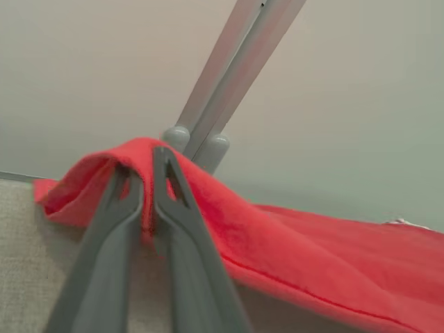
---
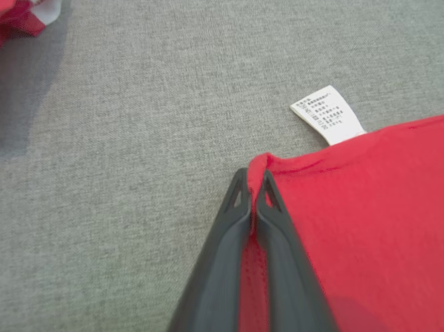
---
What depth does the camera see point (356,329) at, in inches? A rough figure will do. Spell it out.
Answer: Three inches.
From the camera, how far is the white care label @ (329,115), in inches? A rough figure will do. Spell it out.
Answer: Five inches.
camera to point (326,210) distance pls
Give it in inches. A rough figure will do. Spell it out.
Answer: Four inches.
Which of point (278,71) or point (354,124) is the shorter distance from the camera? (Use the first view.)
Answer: Point (278,71).
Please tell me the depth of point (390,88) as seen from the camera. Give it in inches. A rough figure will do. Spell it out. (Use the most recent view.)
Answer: Five inches.
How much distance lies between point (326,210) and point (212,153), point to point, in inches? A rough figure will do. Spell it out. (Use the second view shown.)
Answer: Two inches.
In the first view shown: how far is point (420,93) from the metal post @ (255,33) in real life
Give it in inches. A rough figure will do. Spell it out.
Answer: Eleven inches.
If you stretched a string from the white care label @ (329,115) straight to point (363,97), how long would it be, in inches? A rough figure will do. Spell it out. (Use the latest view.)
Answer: One inch.
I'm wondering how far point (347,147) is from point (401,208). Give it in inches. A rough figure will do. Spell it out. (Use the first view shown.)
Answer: Ten inches.
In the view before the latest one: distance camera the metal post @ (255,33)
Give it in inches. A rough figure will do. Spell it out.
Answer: Seventeen inches.
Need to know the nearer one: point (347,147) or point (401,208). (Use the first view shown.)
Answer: Point (347,147).
